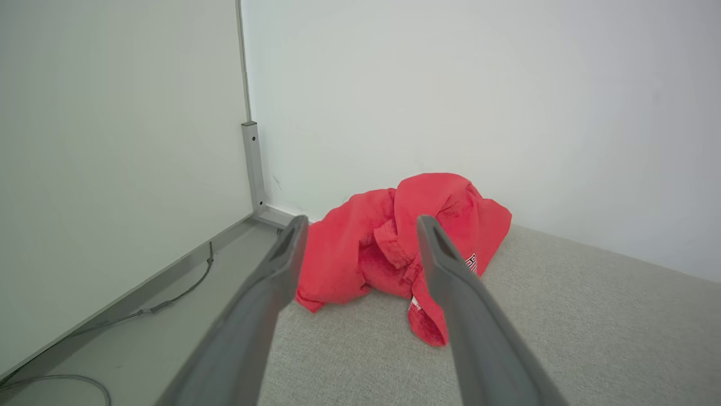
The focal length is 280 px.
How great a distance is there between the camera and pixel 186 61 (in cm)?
56.2

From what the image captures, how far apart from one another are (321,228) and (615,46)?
0.548m

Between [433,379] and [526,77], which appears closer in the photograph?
[433,379]

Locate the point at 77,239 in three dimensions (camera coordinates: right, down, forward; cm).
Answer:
(-51.7, 8.3, 48.2)

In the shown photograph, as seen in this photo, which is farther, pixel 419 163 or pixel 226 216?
pixel 226 216

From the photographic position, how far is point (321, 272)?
0.877ft

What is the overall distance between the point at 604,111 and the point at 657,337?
0.373m

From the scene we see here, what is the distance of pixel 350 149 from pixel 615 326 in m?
0.574

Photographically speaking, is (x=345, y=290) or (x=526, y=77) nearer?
(x=345, y=290)

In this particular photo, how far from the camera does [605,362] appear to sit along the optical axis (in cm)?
23.7

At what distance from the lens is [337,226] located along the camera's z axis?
30.0 cm

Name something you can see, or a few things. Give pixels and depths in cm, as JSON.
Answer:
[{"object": "garment", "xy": [395, 242], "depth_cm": 25.8}]

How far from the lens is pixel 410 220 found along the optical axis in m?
0.279

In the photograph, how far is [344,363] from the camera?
0.240 meters

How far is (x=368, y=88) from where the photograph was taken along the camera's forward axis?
619mm

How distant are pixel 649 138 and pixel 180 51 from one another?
88.9 centimetres

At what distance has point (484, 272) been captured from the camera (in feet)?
1.088

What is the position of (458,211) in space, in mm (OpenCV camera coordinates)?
(118, 20, 324)
